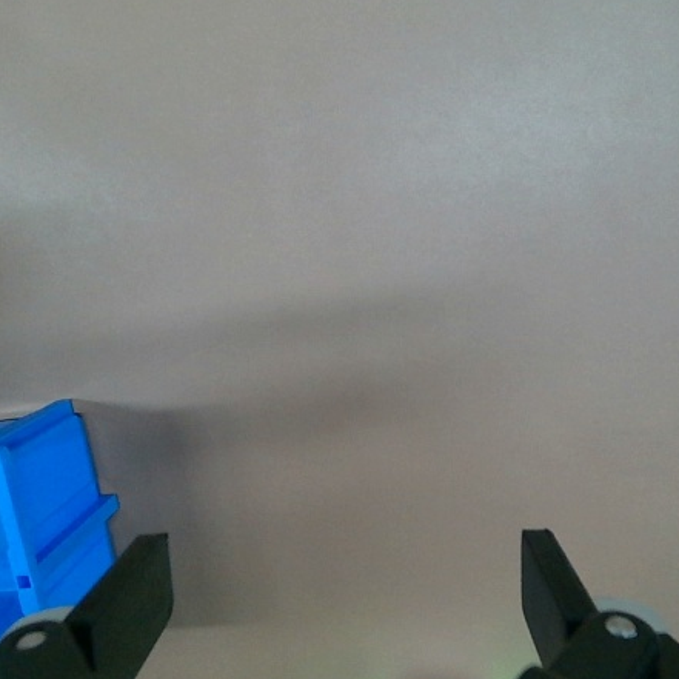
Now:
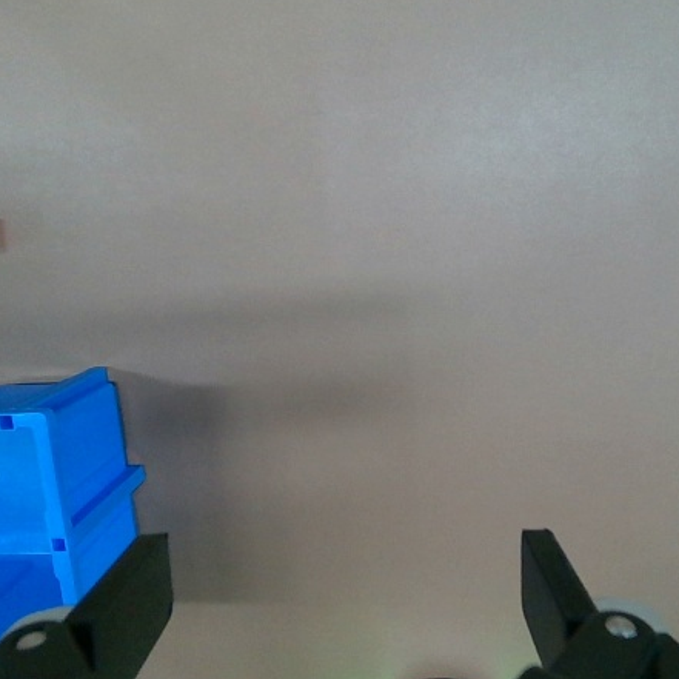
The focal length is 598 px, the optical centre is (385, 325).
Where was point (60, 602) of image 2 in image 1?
hidden
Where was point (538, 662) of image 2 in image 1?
on the gripper
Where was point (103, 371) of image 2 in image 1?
[68, 404]
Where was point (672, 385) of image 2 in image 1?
[637, 374]
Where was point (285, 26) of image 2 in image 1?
[216, 46]
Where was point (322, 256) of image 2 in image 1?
[274, 271]
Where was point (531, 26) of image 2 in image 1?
[461, 25]
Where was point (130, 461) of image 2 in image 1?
[102, 490]
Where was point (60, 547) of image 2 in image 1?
[26, 584]
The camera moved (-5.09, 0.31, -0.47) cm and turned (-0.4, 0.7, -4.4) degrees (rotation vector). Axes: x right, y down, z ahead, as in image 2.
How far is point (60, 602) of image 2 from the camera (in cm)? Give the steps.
Match in image 1: hidden, so can't triangulate
Depth by eye ≈ 61.0 cm
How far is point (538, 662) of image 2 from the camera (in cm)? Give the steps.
Match in image 1: it moves with the camera, so can't triangulate
Depth by eye ≈ 67.7 cm
